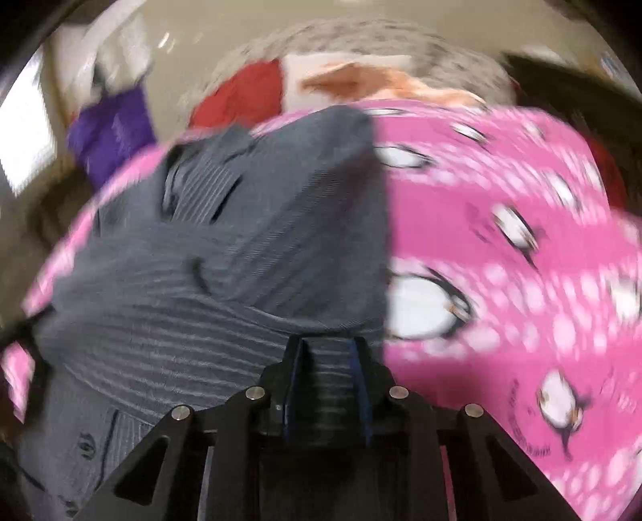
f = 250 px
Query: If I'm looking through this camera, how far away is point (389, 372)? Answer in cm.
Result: The depth is 9 cm.
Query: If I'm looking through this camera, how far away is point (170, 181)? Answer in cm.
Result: The depth is 21 cm.
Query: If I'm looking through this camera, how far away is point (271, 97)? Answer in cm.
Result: The depth is 60 cm.
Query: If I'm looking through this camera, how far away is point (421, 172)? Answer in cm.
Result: The depth is 17 cm.
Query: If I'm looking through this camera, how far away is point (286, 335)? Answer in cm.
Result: The depth is 12 cm.
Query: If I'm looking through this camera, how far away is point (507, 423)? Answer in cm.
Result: The depth is 9 cm.
